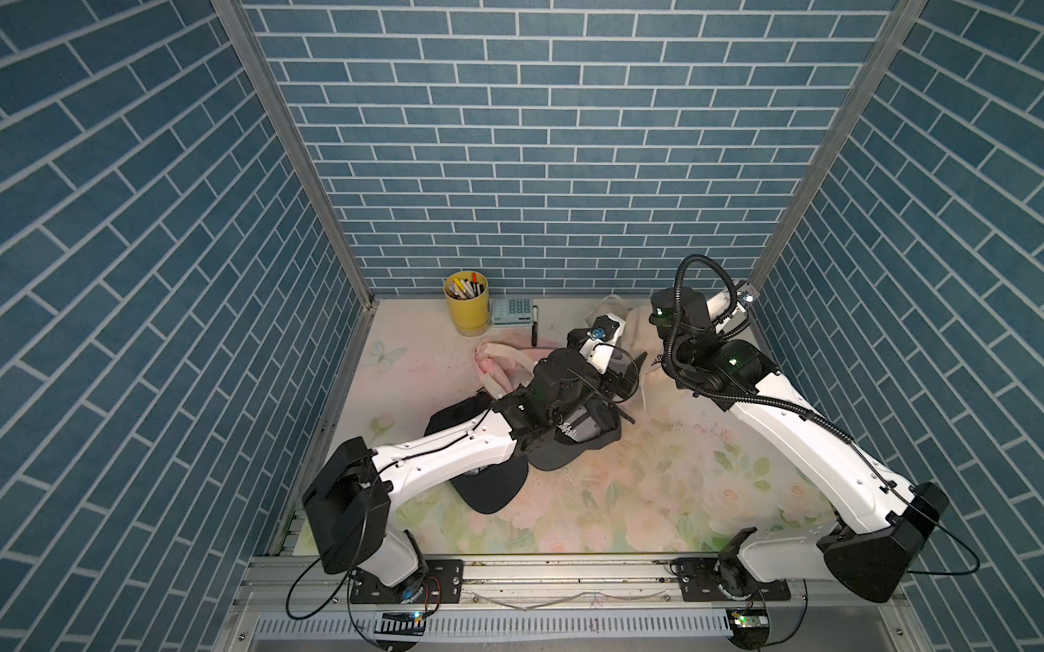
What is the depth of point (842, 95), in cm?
83.7
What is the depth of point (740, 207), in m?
1.041
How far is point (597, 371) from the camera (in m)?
0.642
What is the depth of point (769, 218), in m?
1.058
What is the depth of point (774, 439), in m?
0.477
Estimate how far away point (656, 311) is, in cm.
54.0
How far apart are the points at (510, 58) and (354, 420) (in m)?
0.865
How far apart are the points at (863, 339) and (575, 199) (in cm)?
70.0
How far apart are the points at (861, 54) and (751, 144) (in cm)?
22.7
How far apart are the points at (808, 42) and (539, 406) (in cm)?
85.5
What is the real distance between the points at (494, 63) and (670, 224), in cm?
57.8
